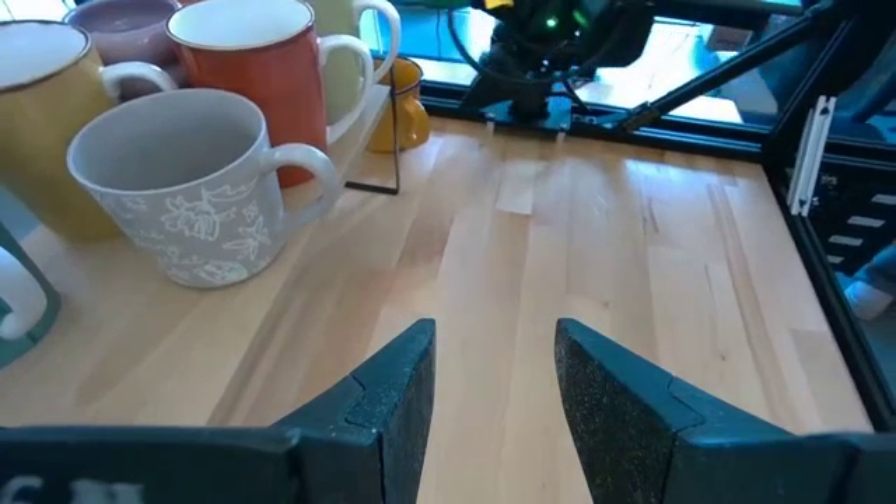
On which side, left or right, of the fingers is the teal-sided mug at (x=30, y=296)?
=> Should be left.
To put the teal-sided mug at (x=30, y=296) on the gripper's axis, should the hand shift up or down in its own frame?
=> Move down.
